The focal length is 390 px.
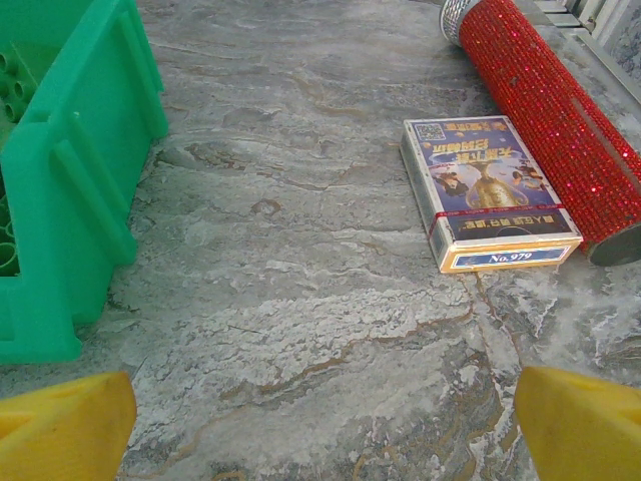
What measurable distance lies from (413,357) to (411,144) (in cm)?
10.9

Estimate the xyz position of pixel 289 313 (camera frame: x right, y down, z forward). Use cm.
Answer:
(-1.3, 3.0, 16.5)

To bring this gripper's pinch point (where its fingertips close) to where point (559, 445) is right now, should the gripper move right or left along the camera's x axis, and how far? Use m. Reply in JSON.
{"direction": "right", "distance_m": 0.047}

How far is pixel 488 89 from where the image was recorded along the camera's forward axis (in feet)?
0.795

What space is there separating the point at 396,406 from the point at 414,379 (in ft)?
0.042

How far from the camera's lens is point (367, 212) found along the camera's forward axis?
0.199 m

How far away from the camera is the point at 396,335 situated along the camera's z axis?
159 mm

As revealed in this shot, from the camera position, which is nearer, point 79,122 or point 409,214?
point 79,122

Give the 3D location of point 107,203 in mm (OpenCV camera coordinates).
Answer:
(-86, -15, 156)

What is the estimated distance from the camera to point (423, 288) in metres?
0.173

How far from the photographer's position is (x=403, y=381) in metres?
0.148

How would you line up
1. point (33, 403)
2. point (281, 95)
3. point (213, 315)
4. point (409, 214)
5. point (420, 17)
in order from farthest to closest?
point (420, 17) → point (281, 95) → point (409, 214) → point (213, 315) → point (33, 403)

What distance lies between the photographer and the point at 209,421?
0.139m

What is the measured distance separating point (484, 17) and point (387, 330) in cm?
21.2

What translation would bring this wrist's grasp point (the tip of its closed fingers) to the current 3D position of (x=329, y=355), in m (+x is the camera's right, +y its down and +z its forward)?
(0.002, 0.010, 0.061)

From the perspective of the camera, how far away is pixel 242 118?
24.6 centimetres

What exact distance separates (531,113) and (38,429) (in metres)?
0.230

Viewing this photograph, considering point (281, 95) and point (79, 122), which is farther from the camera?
point (281, 95)

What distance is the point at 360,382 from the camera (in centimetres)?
14.8

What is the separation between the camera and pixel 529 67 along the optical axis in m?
0.213

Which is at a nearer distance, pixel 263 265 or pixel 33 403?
pixel 33 403

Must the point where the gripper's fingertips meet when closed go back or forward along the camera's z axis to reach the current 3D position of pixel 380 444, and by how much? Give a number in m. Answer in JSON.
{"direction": "forward", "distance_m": 0.042}

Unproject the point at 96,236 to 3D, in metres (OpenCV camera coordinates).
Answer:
(-0.089, -0.002, 0.154)

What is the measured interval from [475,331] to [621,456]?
98mm

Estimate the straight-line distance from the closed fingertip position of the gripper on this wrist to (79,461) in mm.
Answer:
52

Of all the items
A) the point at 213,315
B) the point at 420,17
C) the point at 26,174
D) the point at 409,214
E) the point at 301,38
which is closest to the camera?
the point at 26,174

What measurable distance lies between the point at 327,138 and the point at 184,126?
0.290 feet
